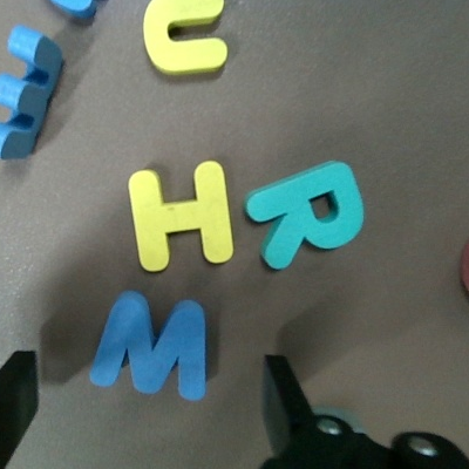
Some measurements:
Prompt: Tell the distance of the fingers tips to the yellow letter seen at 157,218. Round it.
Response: Distance from the claw tips to the yellow letter seen at 157,218 is estimated at 0.06 m.

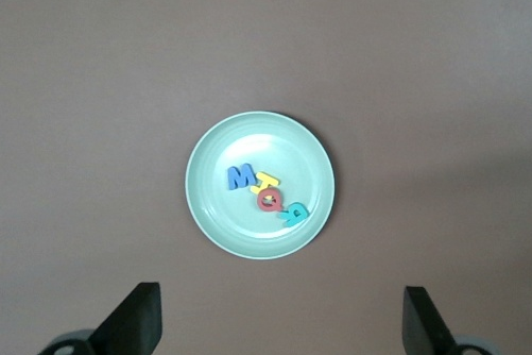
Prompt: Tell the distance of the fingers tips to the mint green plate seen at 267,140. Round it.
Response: Distance from the claw tips to the mint green plate seen at 267,140 is estimated at 0.41 m.

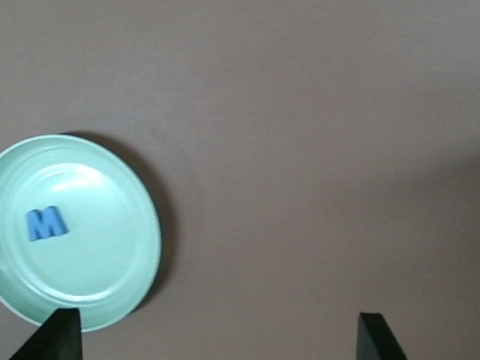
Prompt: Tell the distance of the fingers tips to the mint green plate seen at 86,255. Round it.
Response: Distance from the claw tips to the mint green plate seen at 86,255 is estimated at 0.35 m.

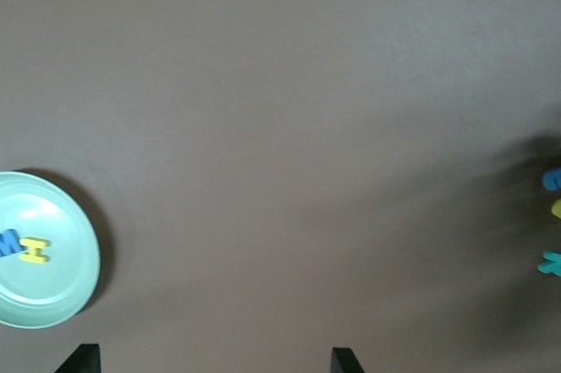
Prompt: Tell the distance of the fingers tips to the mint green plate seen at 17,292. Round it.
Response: Distance from the claw tips to the mint green plate seen at 17,292 is estimated at 0.44 m.

